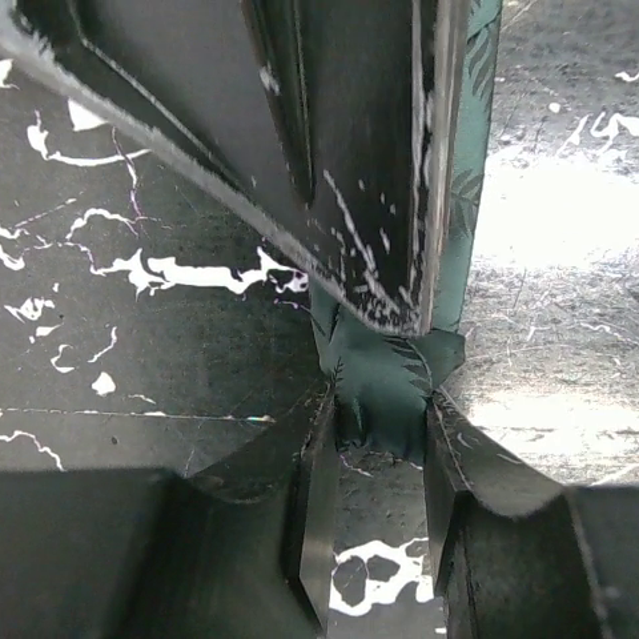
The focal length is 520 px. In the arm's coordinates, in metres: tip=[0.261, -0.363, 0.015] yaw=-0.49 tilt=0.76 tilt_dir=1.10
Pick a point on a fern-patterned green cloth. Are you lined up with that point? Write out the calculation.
Fern-patterned green cloth: pixel (385, 378)
Where the gripper would land if it went straight down: (385, 391)
Gap right in the image ≈ 0.000 m
Gap up in the image ≈ 0.008 m
Image right, in the arm's axes = (cos(yaw), sin(yaw)) = (cos(-0.49), sin(-0.49)) = (0.882, -0.471)
Image up, in the arm's axes = (-sin(yaw), cos(yaw)) = (0.471, 0.882)
Move = gap right × image right + gap up × image up = 0.000 × (0.882, -0.471) + 0.008 × (0.471, 0.882) = (0.004, 0.007) m
Target = tip + move = (0.261, -0.363) + (0.004, 0.007) = (0.265, -0.356) m
Distance to move = √(0.004² + 0.007²) = 0.008 m
Lined up (within 0.02 m)? 0.008 < 0.02, so yes
